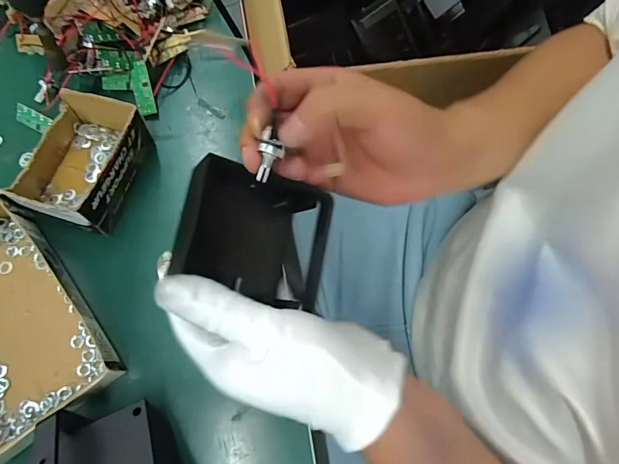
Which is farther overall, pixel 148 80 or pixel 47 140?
pixel 148 80

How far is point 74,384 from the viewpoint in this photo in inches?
11.00

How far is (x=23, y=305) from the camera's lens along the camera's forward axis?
297 millimetres

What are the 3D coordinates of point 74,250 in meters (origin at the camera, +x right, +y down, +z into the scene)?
(-0.193, 0.015, 0.306)

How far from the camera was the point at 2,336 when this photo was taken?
0.287 m

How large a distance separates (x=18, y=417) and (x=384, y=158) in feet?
1.028

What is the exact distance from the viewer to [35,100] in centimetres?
35.8

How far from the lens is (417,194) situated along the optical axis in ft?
0.894

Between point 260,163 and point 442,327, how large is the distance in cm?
22.4

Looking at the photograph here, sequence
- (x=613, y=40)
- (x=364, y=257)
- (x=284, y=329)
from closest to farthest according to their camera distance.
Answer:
(x=284, y=329)
(x=613, y=40)
(x=364, y=257)

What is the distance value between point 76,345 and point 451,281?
1.031ft

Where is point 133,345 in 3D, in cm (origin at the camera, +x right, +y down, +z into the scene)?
(-13.8, 8.9, 29.8)

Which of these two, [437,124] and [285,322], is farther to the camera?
[437,124]

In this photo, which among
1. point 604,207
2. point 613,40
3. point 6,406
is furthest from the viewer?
point 613,40

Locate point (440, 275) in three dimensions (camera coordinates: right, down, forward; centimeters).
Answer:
(12.1, 4.1, 37.7)

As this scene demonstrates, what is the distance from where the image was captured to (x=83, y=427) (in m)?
0.244

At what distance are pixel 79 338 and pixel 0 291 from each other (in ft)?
0.263

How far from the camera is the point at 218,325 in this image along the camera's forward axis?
0.193m

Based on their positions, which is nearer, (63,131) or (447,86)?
(63,131)

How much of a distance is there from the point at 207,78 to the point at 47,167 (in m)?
0.173

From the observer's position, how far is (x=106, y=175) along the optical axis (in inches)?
11.49

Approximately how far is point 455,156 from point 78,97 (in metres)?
0.302

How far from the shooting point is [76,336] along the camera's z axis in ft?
0.953
